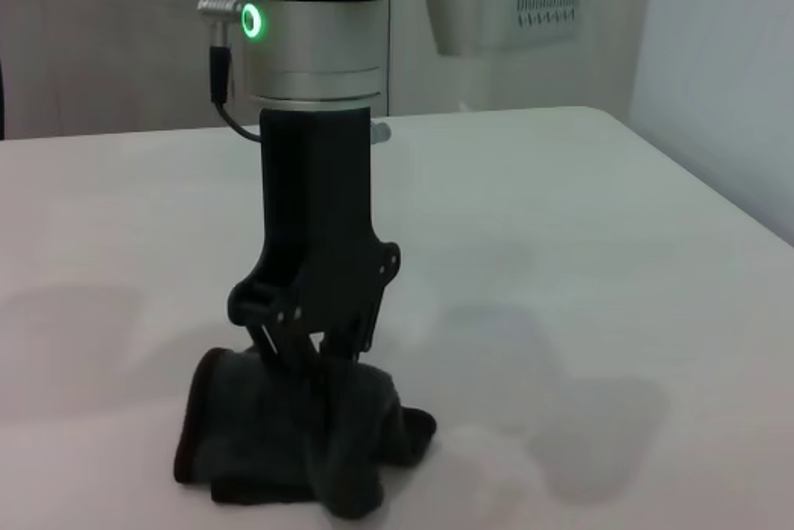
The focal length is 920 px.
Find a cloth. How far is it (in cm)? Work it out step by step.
Pixel: (261, 442)
Edges: (184, 420), (425, 449)
Apparent size = √((425 - 184)² + (449 - 420)²) = 243 px
Real size ≈ 10.6 cm
Depth = focal length · real size / apparent size = 920 · 10.6 / 243 = 40.1 cm
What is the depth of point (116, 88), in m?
1.769
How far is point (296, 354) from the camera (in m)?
0.375
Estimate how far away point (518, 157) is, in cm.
75.0
